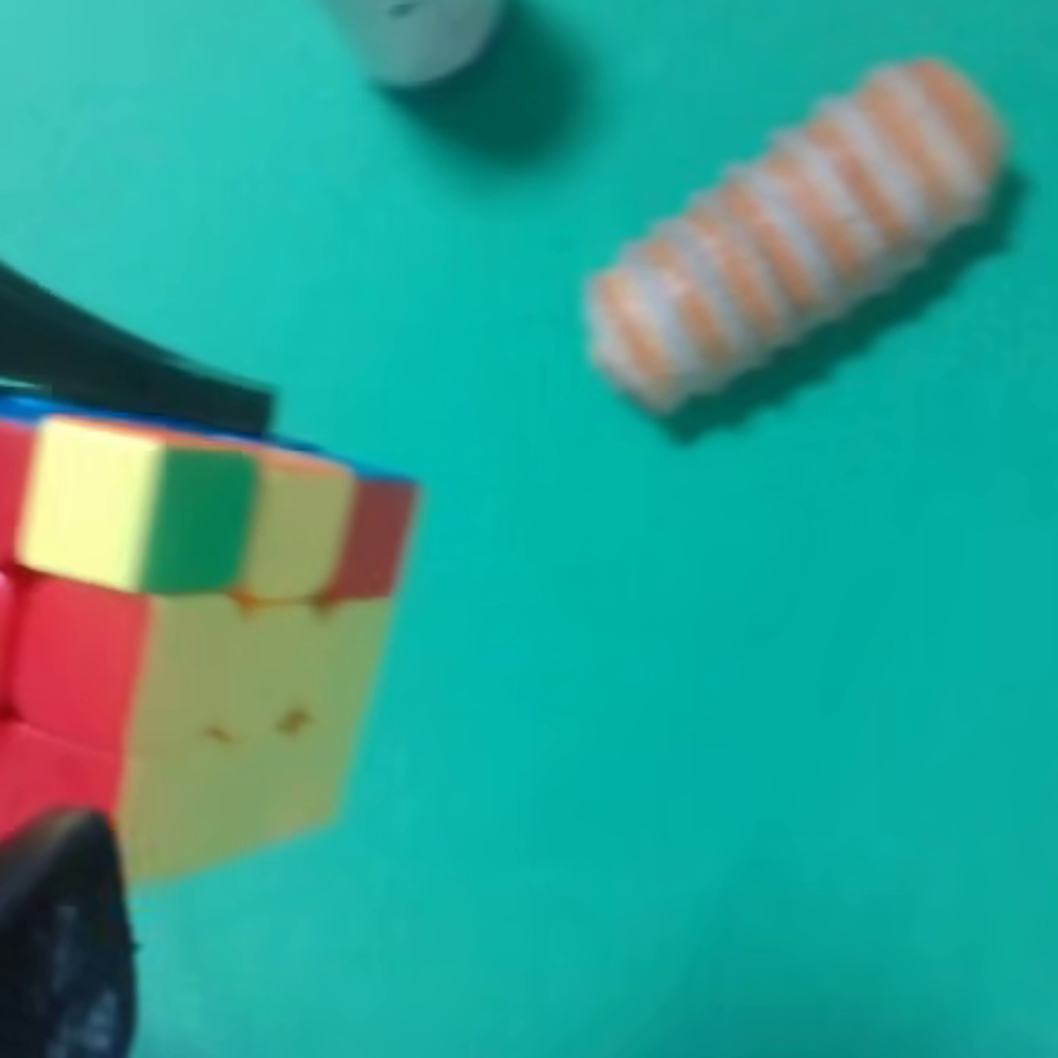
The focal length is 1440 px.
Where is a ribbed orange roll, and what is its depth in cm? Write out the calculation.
Position in the image: (807, 228)
Edges: (605, 370), (984, 105)
Apparent size = √((984 − 605)² + (370 − 105)²) = 462 px
Physical size ≈ 14.8 cm
Distance from the camera = focal length × physical size / apparent size = 1440 × 14.8 / 462 = 46.1 cm
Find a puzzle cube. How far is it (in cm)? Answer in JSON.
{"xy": [129, 617], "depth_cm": 18.4}
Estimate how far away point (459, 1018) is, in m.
0.455
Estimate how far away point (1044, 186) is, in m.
0.490
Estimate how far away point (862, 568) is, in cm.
46.8
